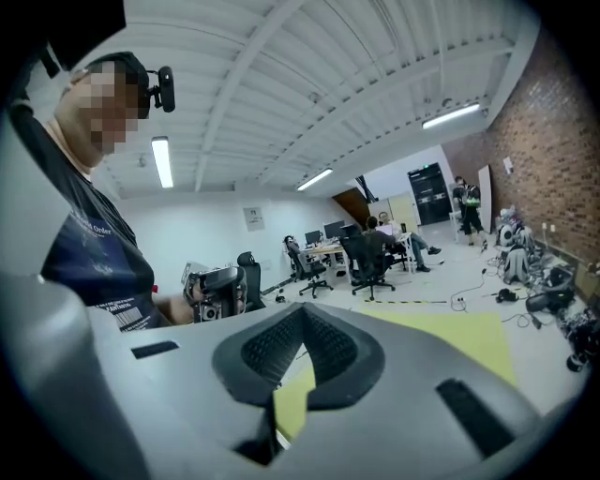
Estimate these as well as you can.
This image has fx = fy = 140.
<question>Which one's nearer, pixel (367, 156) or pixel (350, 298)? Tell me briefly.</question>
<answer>Going with pixel (350, 298).</answer>
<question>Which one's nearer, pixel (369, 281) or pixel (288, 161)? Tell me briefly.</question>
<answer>Going with pixel (369, 281).</answer>
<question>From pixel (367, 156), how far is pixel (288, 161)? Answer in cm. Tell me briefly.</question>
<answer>They're about 219 centimeters apart.</answer>
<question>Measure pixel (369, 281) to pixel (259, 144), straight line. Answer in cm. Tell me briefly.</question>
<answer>Somewhere around 297 centimeters.</answer>
